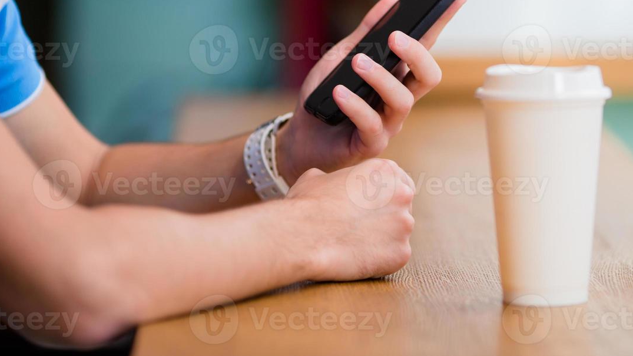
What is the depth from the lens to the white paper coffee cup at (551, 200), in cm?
179.5
